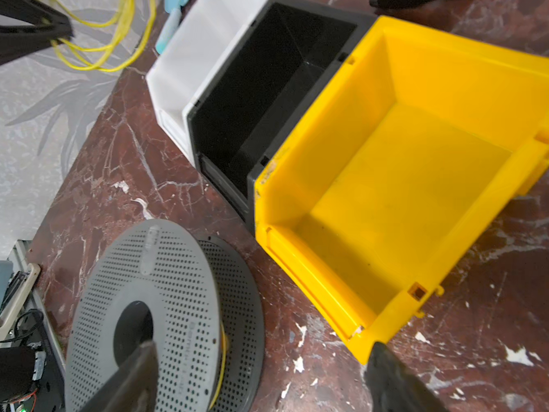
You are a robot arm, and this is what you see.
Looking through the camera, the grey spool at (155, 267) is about 0.254 m away.
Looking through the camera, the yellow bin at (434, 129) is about 0.223 m away.
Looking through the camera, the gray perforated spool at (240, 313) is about 0.267 m away.
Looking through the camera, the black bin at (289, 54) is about 0.309 m away.
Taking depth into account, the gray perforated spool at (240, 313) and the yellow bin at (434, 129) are 0.228 m apart.
